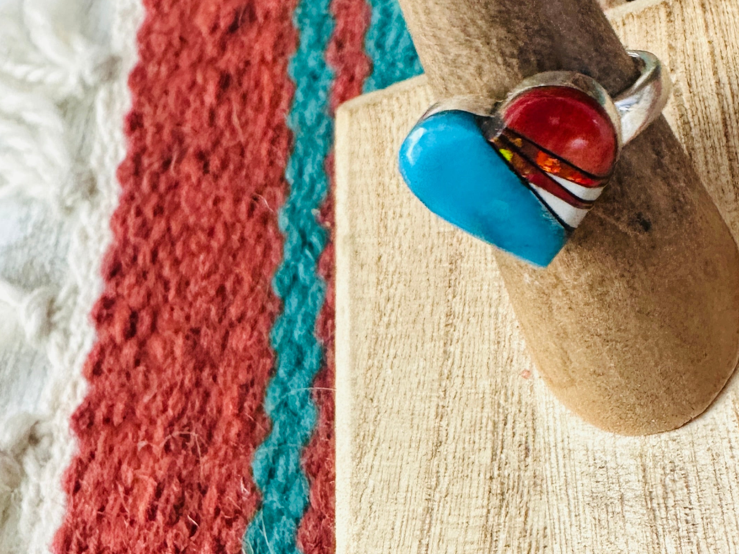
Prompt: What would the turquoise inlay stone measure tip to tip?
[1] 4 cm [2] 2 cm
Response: 2

